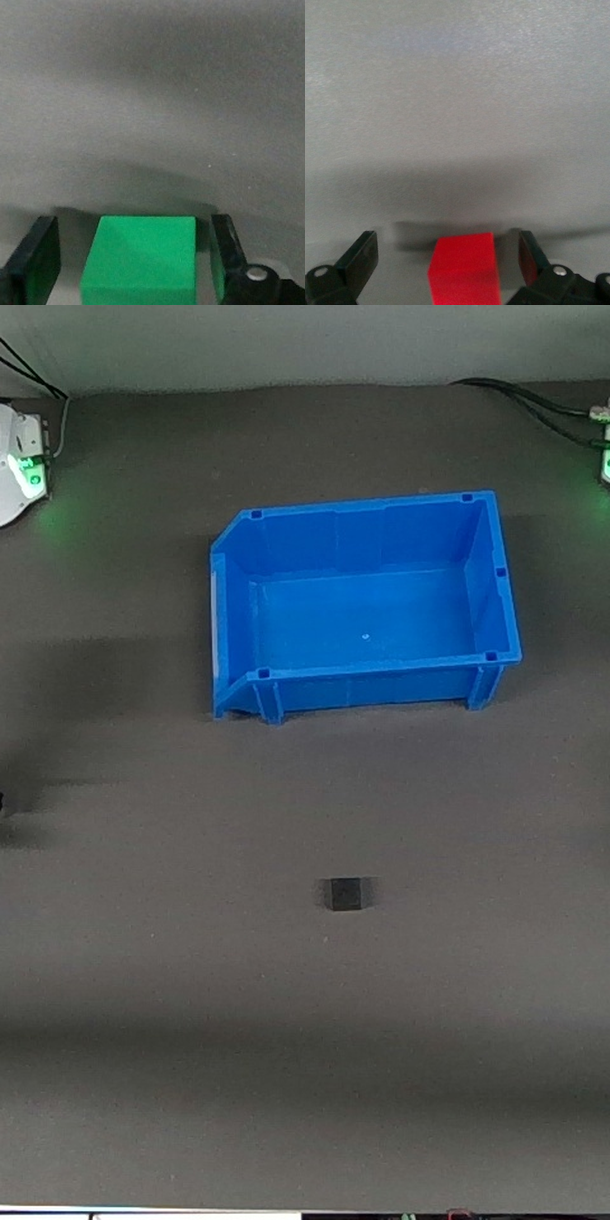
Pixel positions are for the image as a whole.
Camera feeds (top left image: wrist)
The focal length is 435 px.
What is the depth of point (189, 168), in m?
0.147
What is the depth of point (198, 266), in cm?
16.1
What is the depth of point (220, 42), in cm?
13.3
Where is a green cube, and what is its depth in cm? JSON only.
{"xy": [139, 282], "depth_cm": 12.8}
